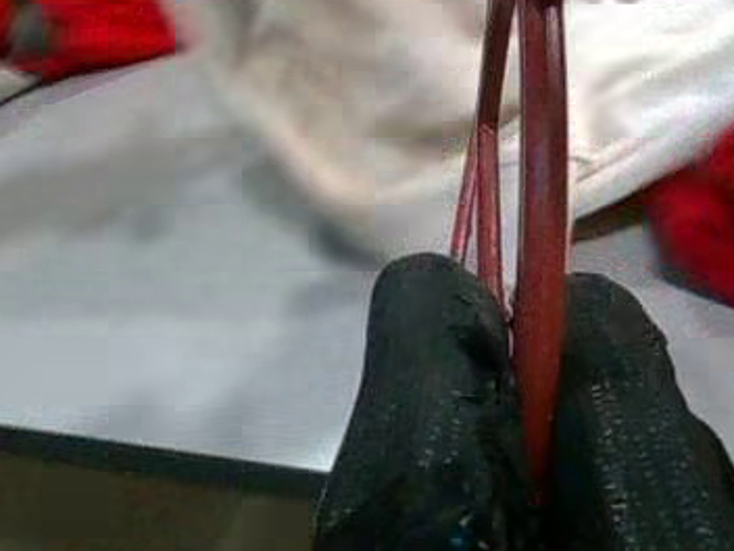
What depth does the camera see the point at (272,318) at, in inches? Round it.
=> 12
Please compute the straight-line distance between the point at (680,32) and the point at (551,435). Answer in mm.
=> 318
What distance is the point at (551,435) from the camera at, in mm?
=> 68
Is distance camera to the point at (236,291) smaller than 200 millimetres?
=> No
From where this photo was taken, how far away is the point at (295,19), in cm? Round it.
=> 29
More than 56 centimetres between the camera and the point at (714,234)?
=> No
